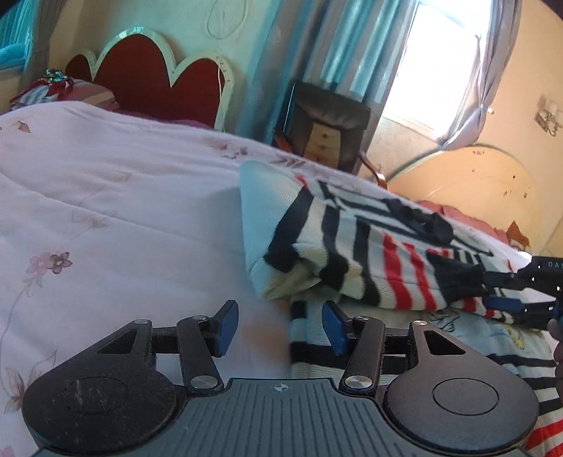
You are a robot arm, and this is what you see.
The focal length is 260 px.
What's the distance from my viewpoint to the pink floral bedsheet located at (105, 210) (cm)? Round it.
Close to 20 centimetres.
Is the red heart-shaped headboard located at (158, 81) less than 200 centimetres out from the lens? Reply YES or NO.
YES
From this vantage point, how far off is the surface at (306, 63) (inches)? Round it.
Maybe 47 inches.
